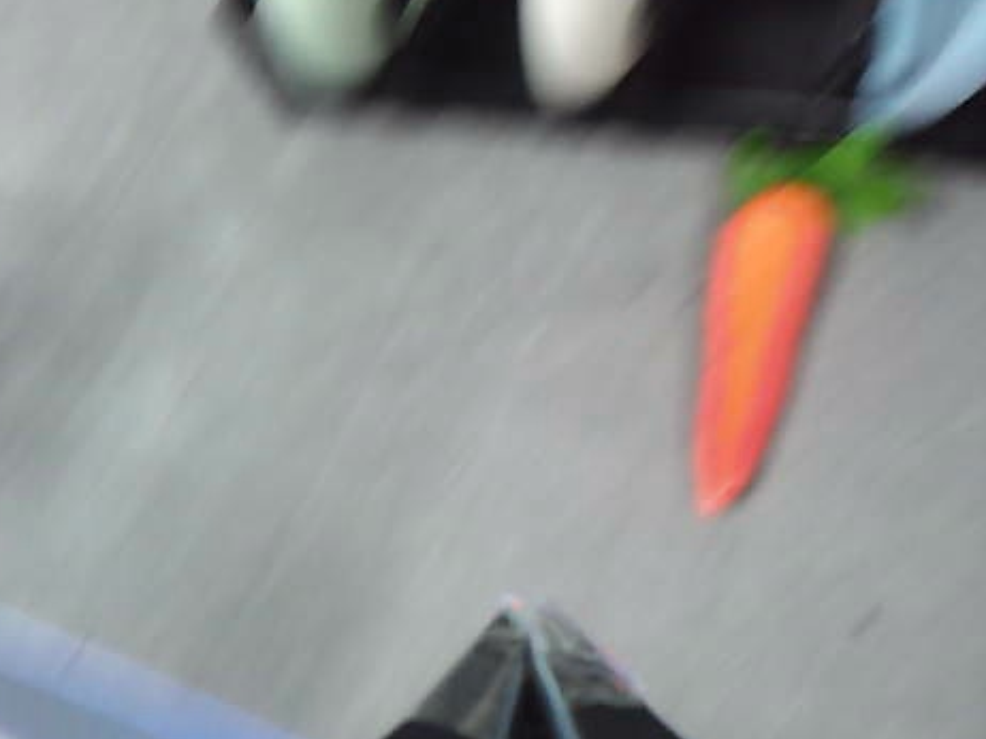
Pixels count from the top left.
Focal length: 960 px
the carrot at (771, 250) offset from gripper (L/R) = 0.100 meters to the right
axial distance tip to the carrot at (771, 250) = 0.283 meters
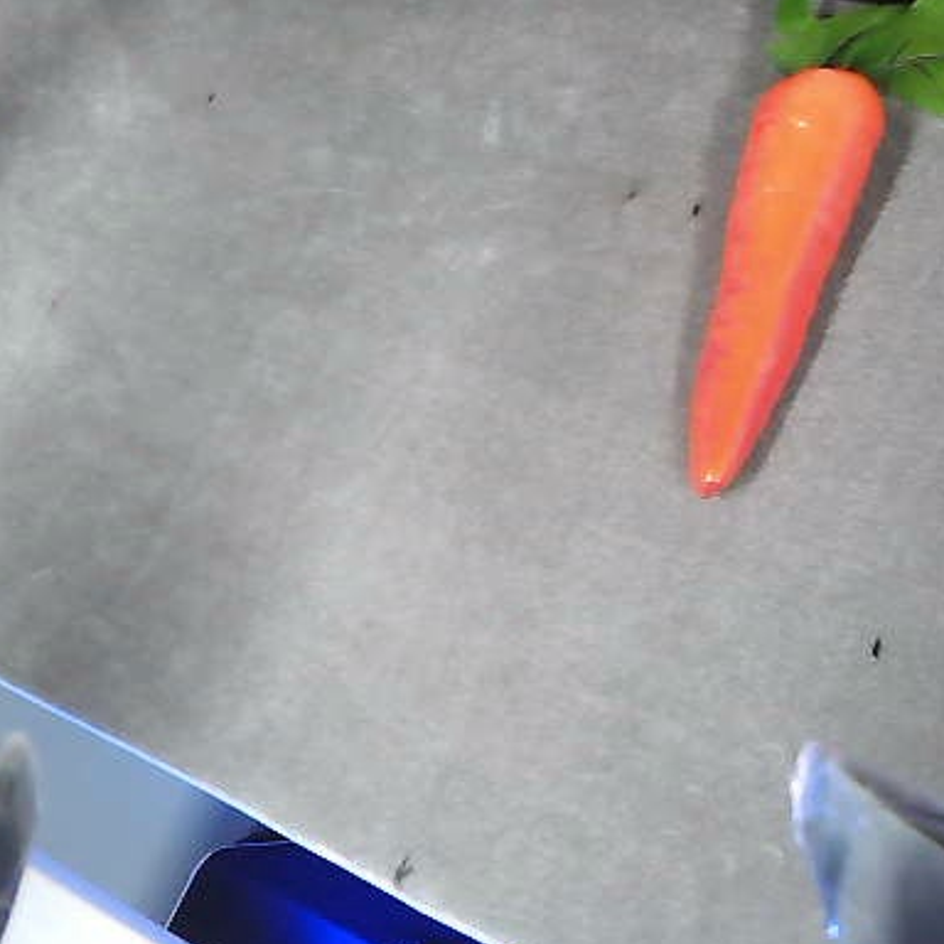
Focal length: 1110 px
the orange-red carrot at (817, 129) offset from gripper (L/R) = 0.122 meters to the right
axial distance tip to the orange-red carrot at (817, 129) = 0.255 meters
